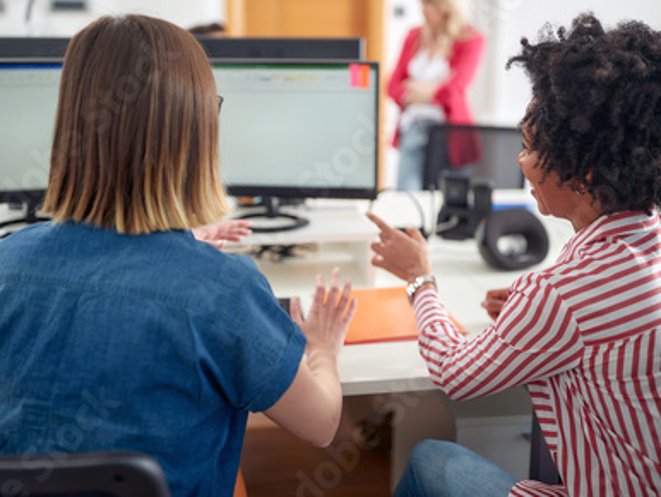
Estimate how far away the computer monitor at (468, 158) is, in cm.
269.9
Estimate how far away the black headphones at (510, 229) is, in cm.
177.2
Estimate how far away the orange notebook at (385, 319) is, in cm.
143.9
